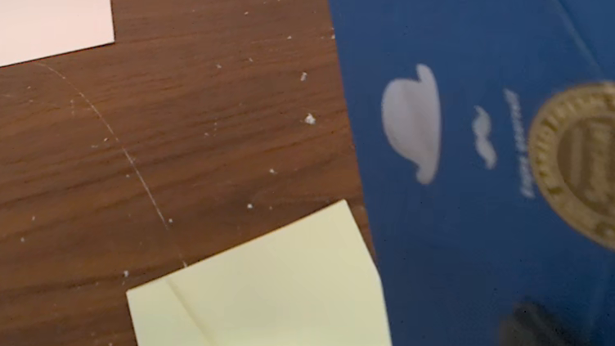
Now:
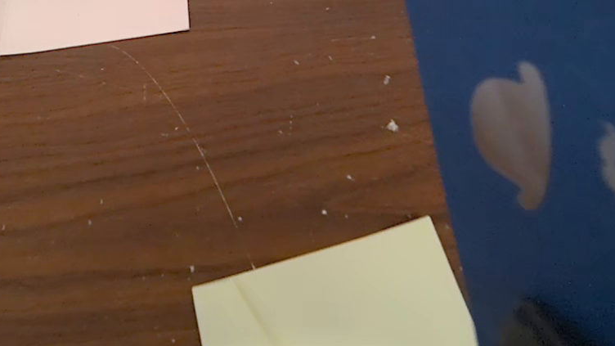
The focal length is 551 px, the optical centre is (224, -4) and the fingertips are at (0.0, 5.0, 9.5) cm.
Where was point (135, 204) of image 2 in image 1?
[67, 216]
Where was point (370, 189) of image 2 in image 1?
[290, 180]
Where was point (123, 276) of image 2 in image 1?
[57, 288]
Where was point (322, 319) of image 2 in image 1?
[252, 306]
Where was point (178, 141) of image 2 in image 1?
[108, 151]
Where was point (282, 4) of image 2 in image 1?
[203, 11]
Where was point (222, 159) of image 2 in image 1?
[151, 164]
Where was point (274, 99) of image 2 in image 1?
[199, 103]
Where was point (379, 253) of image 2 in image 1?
[301, 238]
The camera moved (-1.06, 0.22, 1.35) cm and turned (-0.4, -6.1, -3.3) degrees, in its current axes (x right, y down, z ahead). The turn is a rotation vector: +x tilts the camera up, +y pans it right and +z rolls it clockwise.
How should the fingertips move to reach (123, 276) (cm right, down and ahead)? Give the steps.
Same point in image 1: (57, 288)
Lens distortion: small, but non-square pixels can throw off triangulation
Depth by eye ≈ 24.7 cm
Right of the camera ≈ -4.6 cm
Down from the camera ≈ 11.7 cm
Offset = (right, down, depth) − fingertips = (-4.6, 11.7, 24.7) − (0.0, 5.0, 9.5) = (-4.6, 6.7, 15.2) cm
Between the fingers? no
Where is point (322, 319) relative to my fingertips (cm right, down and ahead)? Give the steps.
Same point in image 1: (252, 306)
Lens distortion: small
Without the rotation = (252, 306) rotated by (0.4, 6.1, 3.3) degrees = (293, 307)
Disparity in x = 293 − 322 = -29 px
Pixels from centre = 293 − 224 = 69 px
Depth = (focal length × move right − pixels from centre × move ahead) ÷ disparity = (551 × (-1.06) − 69 × 1.35) ÷ (-29) = (-584.06 − 93.15) ÷ (-29) = -677.21 ÷ (-29) = 23.4 cm
Right of the camera ≈ 4.1 cm
Down from the camera ≈ 12.8 cm
Offset = (right, down, depth) − fingertips = (4.1, 12.8, 23.4) − (0.0, 5.0, 9.5) = (4.1, 7.8, 13.9) cm
Between the fingers? no
